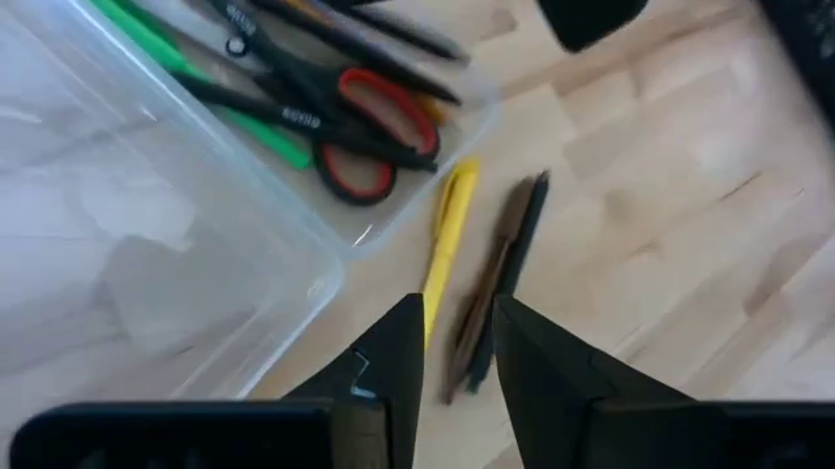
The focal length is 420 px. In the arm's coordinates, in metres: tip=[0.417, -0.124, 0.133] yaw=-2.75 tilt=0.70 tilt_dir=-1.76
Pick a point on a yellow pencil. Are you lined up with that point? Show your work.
Yellow pencil: pixel (448, 235)
Where the gripper would land if lowered straight down: (343, 323)
Gap right in the image ≈ 0.053 m
Gap up in the image ≈ 0.048 m
Image right, in the arm's axes = (cos(yaw), sin(yaw)) = (cos(-2.75), sin(-2.75)) = (-0.924, -0.382)
Image up, in the arm's axes = (-sin(yaw), cos(yaw)) = (0.382, -0.924)
Move = gap right × image right + gap up × image up = 0.053 × (-0.924, -0.382) + 0.048 × (0.382, -0.924) = (-0.031, -0.065) m
Target = tip + move = (0.417, -0.124) + (-0.031, -0.065) = (0.386, -0.189) m
Distance to move = √((-0.031)² + (-0.065)²) = 0.072 m
Lined up (within 0.02 m)? 0.072 ≥ 0.02, so no
